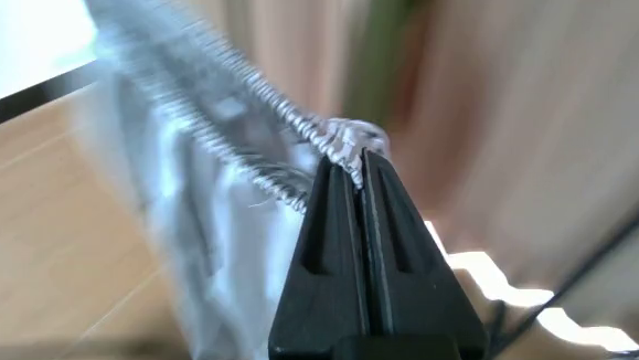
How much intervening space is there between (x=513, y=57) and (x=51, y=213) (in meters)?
1.344

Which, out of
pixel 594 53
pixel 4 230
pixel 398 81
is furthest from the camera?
pixel 4 230

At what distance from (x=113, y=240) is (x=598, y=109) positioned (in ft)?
4.114

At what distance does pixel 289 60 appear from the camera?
90.8 centimetres

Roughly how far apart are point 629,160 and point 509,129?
22.4 centimetres

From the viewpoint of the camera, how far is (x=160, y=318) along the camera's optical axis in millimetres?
930

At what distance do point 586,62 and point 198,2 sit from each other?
0.876 metres

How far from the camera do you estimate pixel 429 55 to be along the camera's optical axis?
2.374ft

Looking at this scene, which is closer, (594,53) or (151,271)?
(594,53)

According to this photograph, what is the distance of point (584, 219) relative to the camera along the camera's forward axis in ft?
2.682

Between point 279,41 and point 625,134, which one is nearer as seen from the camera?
point 625,134

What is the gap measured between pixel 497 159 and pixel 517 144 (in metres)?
0.063

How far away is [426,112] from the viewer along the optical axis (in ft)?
2.688

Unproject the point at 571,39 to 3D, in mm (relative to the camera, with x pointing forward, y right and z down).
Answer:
(589, 426, -238)

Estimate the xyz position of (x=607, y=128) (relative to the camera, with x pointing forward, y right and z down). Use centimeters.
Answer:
(65.6, 54.4, -9.7)

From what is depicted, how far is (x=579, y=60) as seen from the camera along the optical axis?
0.601 m

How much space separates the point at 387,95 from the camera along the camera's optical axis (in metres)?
0.837

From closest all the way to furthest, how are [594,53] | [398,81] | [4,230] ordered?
[594,53], [398,81], [4,230]

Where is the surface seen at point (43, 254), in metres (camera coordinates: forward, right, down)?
(1.051, -0.802, 0.217)

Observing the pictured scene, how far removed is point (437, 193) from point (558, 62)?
449 mm

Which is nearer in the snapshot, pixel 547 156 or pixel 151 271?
pixel 547 156

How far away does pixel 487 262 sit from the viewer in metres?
1.003

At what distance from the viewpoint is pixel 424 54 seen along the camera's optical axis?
28.62 inches
